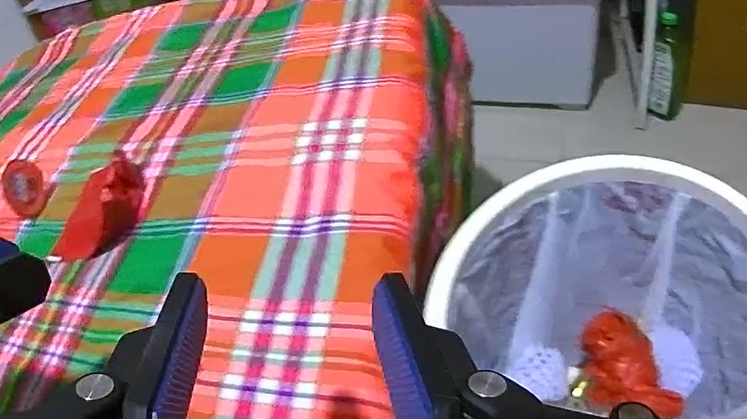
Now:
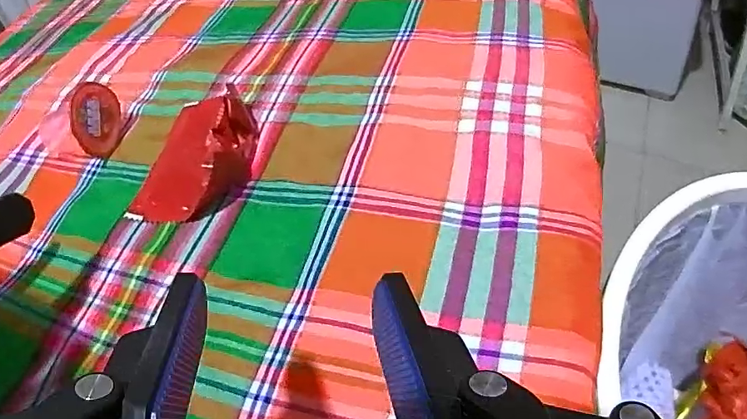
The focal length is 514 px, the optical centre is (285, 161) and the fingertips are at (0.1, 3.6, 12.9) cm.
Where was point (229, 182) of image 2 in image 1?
[120, 225]
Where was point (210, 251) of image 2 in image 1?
[107, 276]
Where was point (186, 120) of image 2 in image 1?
[92, 182]
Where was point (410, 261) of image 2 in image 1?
[247, 265]
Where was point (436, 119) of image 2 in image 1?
[277, 157]
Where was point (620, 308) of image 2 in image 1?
[445, 288]
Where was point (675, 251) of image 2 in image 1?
[525, 238]
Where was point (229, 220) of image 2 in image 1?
[122, 253]
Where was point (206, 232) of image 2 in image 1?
[106, 263]
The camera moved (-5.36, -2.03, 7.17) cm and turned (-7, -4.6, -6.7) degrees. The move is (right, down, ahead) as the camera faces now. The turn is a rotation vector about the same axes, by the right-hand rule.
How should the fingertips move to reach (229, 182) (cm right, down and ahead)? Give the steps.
In image 1: (120, 225)
Lens distortion: too large to triangulate
Estimated depth ~ 25.7 cm
Right of the camera = (x - centre x) * depth / focal length = (229 - 285) * 25.7 / 514 = -2.8 cm
Down from the camera = (y - centre y) * depth / focal length = (182 - 161) * 25.7 / 514 = 1.0 cm
Offset = (right, down, depth) - fingertips = (-2.8, 1.0, 25.7) - (0.1, 3.6, 12.9) = (-2.9, -2.6, 12.8) cm
Would the fingertips close on that exact spot? no
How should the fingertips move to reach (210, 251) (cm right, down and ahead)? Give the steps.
In image 1: (107, 276)
Lens distortion: too large to triangulate
Estimated depth ~ 23.3 cm
Right of the camera = (x - centre x) * depth / focal length = (210 - 285) * 23.3 / 514 = -3.4 cm
Down from the camera = (y - centre y) * depth / focal length = (251 - 161) * 23.3 / 514 = 4.1 cm
Offset = (right, down, depth) - fingertips = (-3.4, 4.1, 23.3) - (0.1, 3.6, 12.9) = (-3.5, 0.5, 10.4) cm
Would the fingertips close on that exact spot? no
